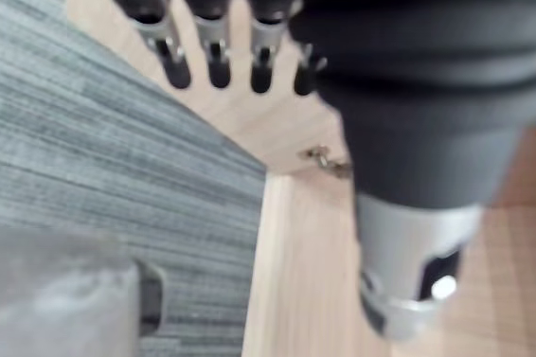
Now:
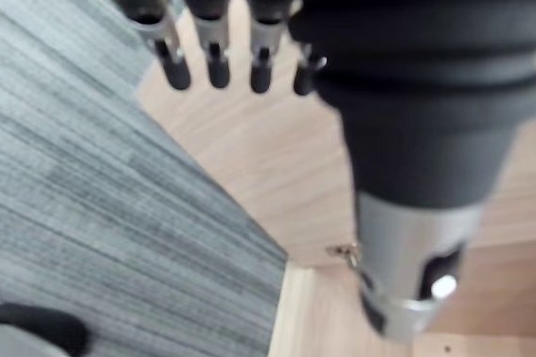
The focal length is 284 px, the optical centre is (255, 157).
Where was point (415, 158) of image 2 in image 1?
on the gripper
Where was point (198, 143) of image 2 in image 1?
[149, 61]
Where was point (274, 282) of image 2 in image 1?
[255, 192]
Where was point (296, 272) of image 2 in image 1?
[275, 180]
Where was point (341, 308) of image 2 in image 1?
[318, 205]
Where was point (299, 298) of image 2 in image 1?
[279, 202]
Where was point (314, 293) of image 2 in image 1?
[292, 195]
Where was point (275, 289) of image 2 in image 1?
[257, 198]
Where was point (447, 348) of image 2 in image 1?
hidden
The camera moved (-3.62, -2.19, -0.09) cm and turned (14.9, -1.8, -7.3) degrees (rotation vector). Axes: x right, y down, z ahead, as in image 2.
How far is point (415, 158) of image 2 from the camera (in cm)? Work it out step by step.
Match in image 1: it moves with the camera, so can't triangulate
Depth ≈ 4.9 cm
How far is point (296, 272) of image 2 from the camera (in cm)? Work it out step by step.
Match in image 1: (275, 180)
Lens distortion: small
Corrected for the turn = (275, 180) rotated by (-14.9, 1.8, 7.3) degrees = (277, 261)
Shift in x = 277 − 296 = -19 px
Pixels from centre = 277 − 255 = 22 px
Depth = (focal length × move right − pixels from centre × move ahead) / shift = (284 × (-3.62) − 22 × (-0.09)) / (-19) = (-1028.08 − (-1.98)) / (-19) = -1026.1 / (-19) = 54.0 cm
